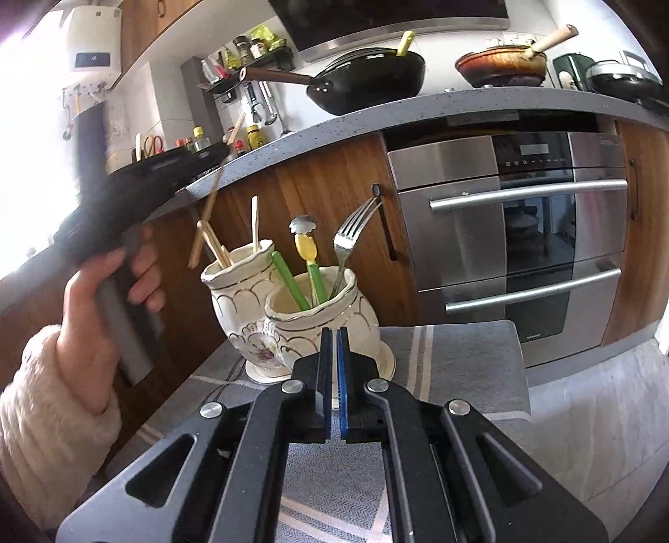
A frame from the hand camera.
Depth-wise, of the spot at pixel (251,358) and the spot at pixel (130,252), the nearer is the spot at pixel (130,252).
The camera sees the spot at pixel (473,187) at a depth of 15.7 inches.
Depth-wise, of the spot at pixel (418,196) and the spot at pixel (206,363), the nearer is the spot at pixel (206,363).
